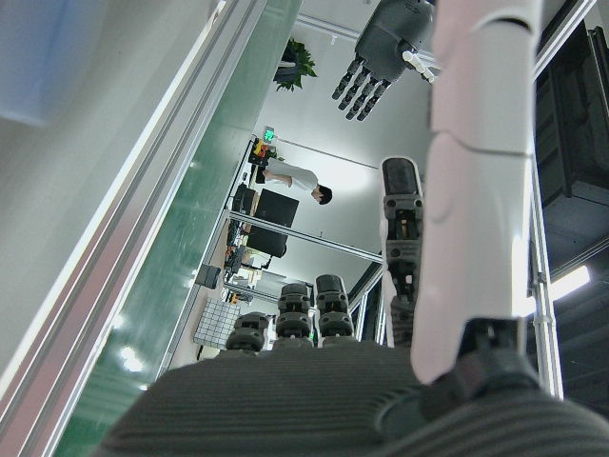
- Depth comparison between point [168, 29] and point [449, 369]: which is farther?
= point [168, 29]
- What's the depth to point [370, 390]? [m] Digits only.
= 0.117
- I'm checking: point [432, 241] further than 0.049 meters from the camera?
= Yes.
